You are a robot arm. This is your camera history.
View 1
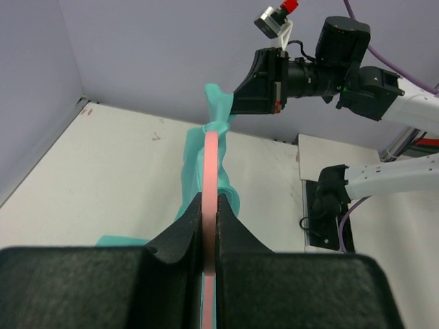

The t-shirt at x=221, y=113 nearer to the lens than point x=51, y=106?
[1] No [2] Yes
[2]
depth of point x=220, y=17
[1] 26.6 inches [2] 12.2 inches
[1]
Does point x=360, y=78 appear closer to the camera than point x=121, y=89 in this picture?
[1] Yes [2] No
[1]
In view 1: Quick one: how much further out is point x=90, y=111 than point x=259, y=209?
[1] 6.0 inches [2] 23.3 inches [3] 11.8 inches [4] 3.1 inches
[1]
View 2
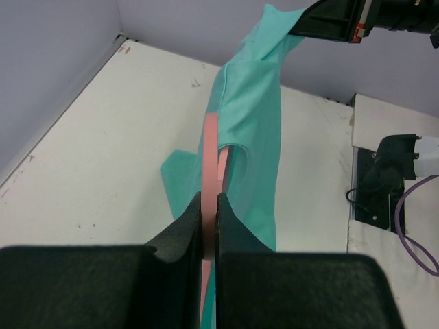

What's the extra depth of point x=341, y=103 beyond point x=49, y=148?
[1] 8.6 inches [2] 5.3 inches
[1]
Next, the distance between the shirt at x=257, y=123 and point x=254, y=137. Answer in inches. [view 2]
0.6 inches
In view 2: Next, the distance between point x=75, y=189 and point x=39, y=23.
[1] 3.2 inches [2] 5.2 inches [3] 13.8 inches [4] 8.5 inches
[3]
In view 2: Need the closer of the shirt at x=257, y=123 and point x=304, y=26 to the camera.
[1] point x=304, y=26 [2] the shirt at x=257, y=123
[2]
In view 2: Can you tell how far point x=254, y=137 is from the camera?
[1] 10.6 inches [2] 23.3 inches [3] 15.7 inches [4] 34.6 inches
[1]
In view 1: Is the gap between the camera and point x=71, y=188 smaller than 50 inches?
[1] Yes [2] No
[1]
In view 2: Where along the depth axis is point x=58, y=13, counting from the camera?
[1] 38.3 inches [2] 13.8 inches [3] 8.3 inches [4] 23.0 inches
[4]
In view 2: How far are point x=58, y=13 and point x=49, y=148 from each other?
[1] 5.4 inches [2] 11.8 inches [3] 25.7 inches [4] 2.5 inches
[2]
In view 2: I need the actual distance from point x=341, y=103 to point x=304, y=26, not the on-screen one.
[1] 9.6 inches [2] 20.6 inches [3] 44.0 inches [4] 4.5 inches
[2]
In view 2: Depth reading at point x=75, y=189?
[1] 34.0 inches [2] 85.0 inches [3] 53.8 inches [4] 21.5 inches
[4]
